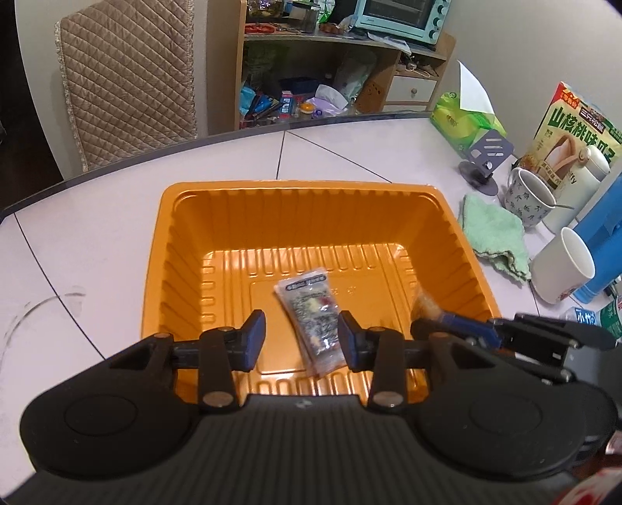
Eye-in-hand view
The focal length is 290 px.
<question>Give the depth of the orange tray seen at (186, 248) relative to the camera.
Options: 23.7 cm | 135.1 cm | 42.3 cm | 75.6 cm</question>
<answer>23.7 cm</answer>
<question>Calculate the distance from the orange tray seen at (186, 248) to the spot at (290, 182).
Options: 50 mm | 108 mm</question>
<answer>108 mm</answer>
